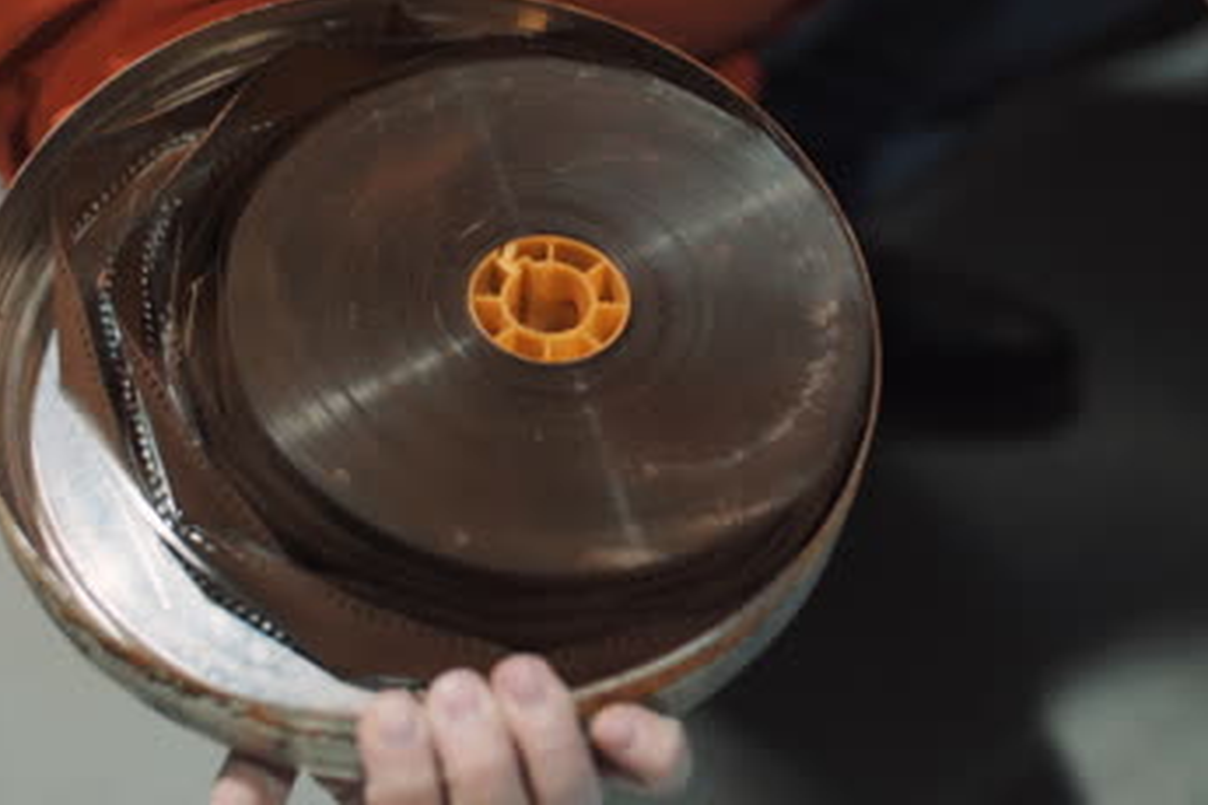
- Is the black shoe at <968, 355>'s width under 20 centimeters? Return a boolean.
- True
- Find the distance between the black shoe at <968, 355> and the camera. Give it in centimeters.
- 112.5 centimeters.
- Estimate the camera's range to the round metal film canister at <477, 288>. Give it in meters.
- 0.708 meters.
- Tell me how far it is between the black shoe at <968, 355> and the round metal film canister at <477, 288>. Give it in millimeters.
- 480 millimeters.
